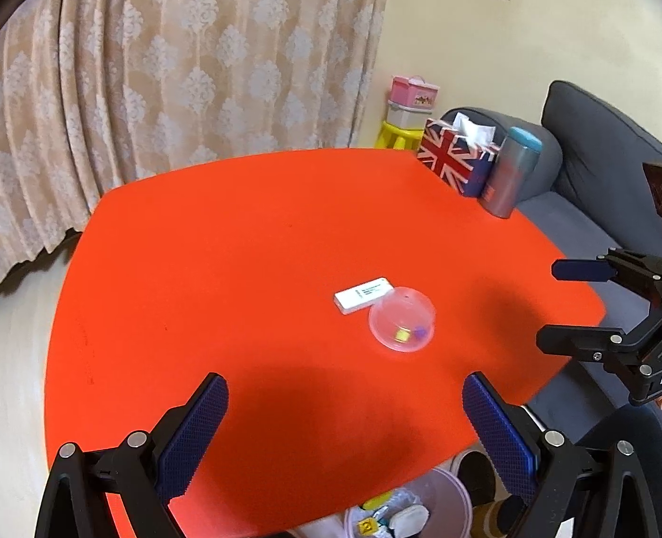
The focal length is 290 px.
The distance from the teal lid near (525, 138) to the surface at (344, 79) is 110 cm.
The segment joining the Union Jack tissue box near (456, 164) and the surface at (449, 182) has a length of 4 cm.
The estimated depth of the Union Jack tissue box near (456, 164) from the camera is 47 cm.
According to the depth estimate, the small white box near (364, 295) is 27 cm from the camera.
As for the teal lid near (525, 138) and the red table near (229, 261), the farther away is the teal lid.
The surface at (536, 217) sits 58 cm from the camera.
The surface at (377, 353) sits 23 cm from the camera.
